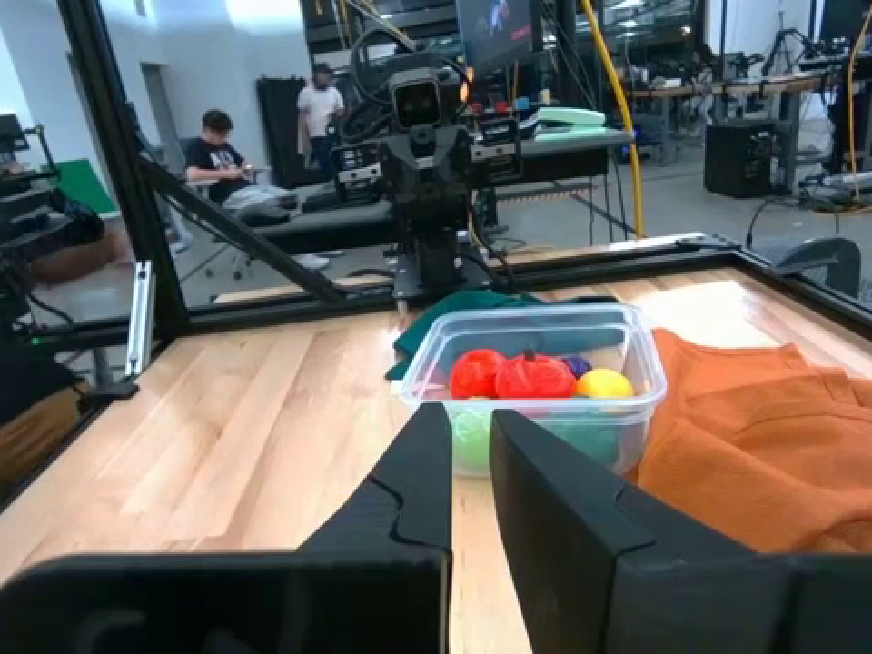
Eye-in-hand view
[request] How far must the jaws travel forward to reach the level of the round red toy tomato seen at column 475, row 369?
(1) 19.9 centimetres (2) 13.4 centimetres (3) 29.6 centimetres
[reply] 3
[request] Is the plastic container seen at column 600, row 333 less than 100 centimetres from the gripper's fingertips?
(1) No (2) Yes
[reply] 2
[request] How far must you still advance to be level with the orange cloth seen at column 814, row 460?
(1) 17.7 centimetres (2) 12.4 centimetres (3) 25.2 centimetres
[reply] 1
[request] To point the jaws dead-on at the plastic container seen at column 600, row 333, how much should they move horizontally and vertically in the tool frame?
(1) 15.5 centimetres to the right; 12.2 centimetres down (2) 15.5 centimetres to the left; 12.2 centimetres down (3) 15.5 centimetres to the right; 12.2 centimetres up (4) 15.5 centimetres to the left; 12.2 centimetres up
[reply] 1
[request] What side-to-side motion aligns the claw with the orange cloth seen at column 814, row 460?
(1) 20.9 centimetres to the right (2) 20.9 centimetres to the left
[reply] 1
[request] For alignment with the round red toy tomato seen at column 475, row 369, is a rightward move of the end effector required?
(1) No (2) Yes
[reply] 2
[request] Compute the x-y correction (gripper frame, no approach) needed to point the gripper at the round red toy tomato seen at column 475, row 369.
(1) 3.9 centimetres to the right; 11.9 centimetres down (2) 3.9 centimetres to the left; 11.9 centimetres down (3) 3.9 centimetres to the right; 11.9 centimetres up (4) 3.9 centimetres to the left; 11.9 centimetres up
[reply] 1
